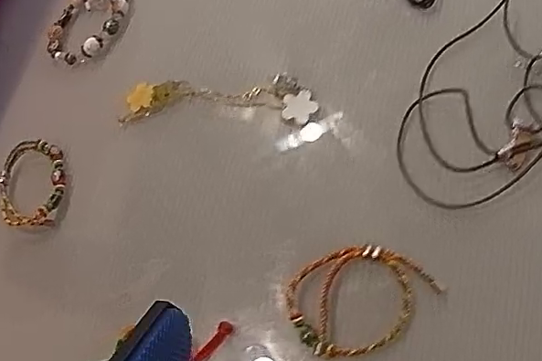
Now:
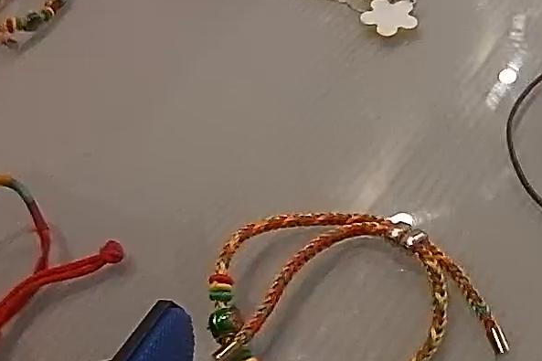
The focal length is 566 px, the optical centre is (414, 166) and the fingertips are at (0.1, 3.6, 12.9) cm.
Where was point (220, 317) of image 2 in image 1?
[306, 334]
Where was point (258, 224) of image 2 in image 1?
[296, 278]
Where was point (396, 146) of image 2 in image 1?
[341, 197]
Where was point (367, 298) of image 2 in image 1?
[366, 292]
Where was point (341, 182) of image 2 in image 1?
[322, 232]
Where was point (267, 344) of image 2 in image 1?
[331, 335]
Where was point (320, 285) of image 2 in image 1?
[340, 295]
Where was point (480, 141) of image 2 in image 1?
[386, 175]
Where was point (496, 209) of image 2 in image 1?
[409, 215]
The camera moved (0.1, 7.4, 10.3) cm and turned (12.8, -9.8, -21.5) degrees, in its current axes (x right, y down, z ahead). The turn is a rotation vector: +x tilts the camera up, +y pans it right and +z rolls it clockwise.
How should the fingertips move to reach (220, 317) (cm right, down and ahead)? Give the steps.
Same point in image 1: (306, 334)
Lens distortion: noticeable, but triangulation still works here
Without the rotation = (306, 334) rotated by (-12.8, 9.8, 21.5) degrees = (316, 436)
Shift in y = 436 − 317 = 119 px
Pixels from centre = 436 − 166 = 270 px
Depth = (focal length × move down − pixels from centre × move ahead) / shift = (566 × 7.4 − 270 × 10.3) / 119 = (4188.4 − 2781) / 119 = 1407.4 / 119 = 11.8 cm
Right of the camera ≈ -4.3 cm
Down from the camera ≈ 3.4 cm
From the fingertips = (right, down, depth) − fingertips = (-4.3, 3.4, 11.8) − (0.1, 3.6, 12.9) = (-4.4, -0.2, -1.1) cm
Is that point where the fingertips would close? maybe
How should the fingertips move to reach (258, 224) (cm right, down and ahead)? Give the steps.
Same point in image 1: (296, 278)
Lens distortion: small
Without the rotation = (296, 278) rotated by (-12.8, 9.8, 21.5) degrees = (331, 373)
Shift in y = 373 − 224 = 149 px
Pixels from centre = 373 − 166 = 207 px
Depth = (focal length × move down − pixels from centre × move ahead) / shift = (566 × 7.4 − 207 × 10.3) / 149 = (4188.4 − 2132.1) / 149 = 2056.3 / 149 = 13.8 cm
Right of the camera = (x − centre x) × depth / focal length = (258 − 414) × 13.8 / 566 = -3.8 cm
Down from the camera = (y − centre y) × depth / focal length = (224 − 166) × 13.8 / 566 = 1.4 cm
From the fingertips = (right, down, depth) − fingertips = (-3.8, 1.4, 13.8) − (0.1, 3.6, 12.9) = (-3.9, -2.2, 0.9) cm
Is that point where the fingertips would close? no
